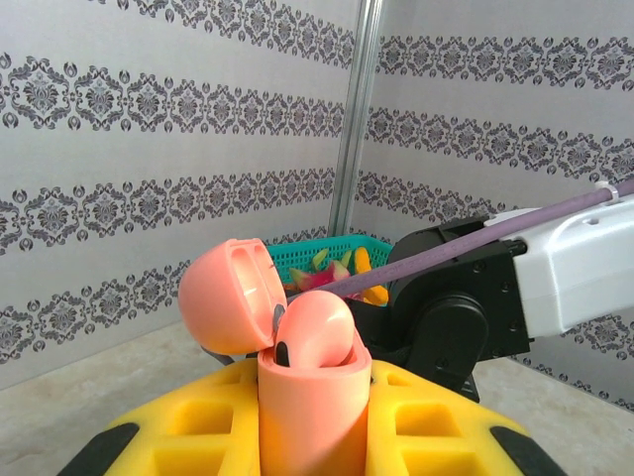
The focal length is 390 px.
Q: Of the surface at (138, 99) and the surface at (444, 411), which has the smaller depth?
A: the surface at (444, 411)
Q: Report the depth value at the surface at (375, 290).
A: 69.7 cm
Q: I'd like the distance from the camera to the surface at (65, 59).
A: 41.2 cm
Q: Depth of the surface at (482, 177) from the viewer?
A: 70.2 cm
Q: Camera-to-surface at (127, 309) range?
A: 55.8 cm
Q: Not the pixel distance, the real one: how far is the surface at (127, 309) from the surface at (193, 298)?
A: 55.5 cm
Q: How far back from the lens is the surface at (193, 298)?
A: 6.7 cm
